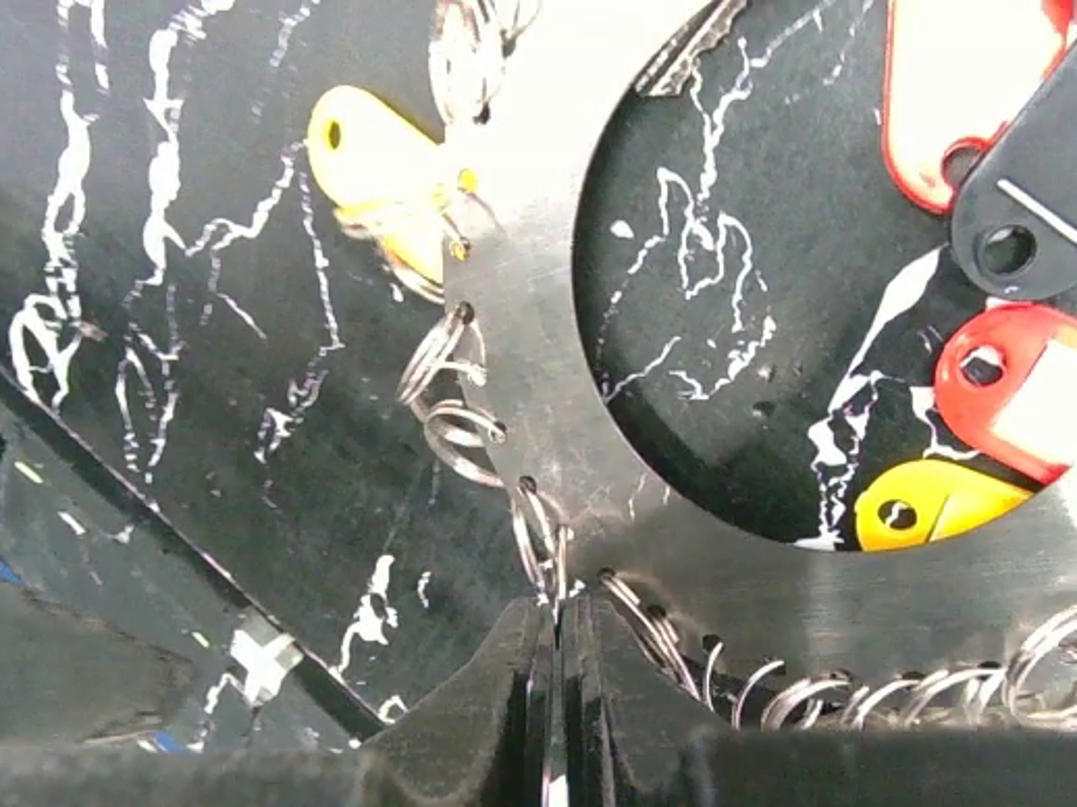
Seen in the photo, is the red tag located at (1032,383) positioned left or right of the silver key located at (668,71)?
right

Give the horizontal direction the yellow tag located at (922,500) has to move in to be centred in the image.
left

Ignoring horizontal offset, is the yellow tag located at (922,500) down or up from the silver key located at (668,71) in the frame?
down

